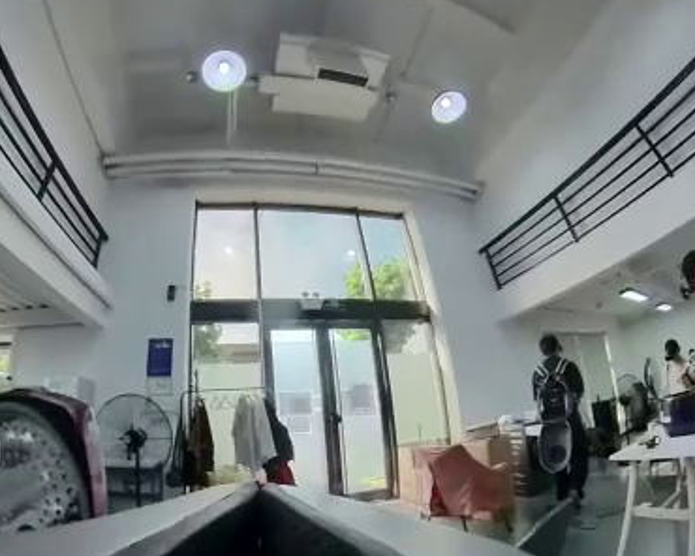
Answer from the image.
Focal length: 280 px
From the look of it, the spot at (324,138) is 4.90 meters from the camera.
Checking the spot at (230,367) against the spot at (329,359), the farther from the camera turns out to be the spot at (329,359).
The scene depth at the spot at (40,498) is 0.13 meters.
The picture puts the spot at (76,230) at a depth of 2.31 meters.
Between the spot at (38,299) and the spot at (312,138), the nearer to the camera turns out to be the spot at (38,299).
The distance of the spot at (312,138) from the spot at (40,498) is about 5.37 meters.
